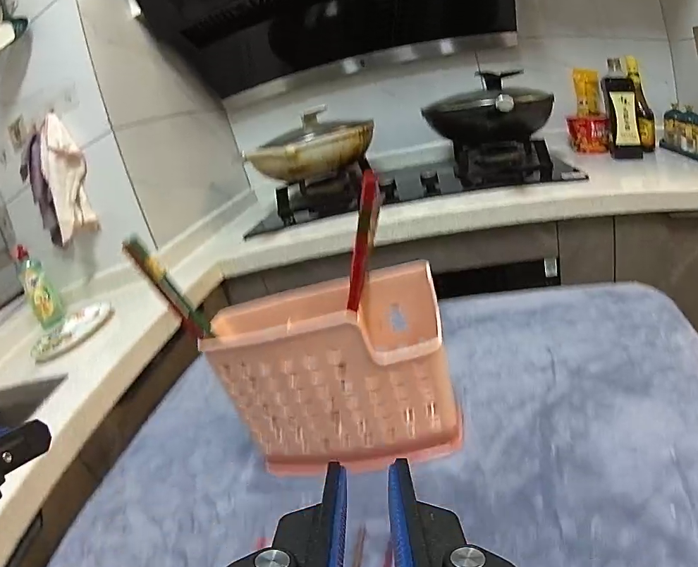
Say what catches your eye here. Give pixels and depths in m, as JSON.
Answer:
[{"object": "pink perforated utensil holder", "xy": [342, 381], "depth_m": 0.317}]

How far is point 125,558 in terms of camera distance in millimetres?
311

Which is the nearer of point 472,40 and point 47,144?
point 47,144

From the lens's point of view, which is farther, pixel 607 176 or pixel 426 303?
pixel 607 176

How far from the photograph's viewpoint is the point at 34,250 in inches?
38.06

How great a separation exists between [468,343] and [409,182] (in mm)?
638

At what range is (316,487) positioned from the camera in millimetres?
344

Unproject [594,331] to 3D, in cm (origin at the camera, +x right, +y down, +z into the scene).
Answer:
(27.2, 4.3, 43.0)

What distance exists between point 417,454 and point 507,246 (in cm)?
55.1

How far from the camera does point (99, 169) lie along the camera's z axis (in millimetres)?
846

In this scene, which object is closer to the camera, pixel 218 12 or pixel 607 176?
pixel 607 176

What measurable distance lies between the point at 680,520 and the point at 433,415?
211 millimetres

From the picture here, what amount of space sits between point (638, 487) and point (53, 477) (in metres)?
0.601

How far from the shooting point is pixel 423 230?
79.1cm

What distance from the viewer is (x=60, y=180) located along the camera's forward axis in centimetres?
81.4

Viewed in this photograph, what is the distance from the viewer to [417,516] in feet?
0.280

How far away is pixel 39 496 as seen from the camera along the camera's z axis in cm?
37.0

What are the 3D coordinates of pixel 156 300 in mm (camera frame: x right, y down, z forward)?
(-362, 20, 773)
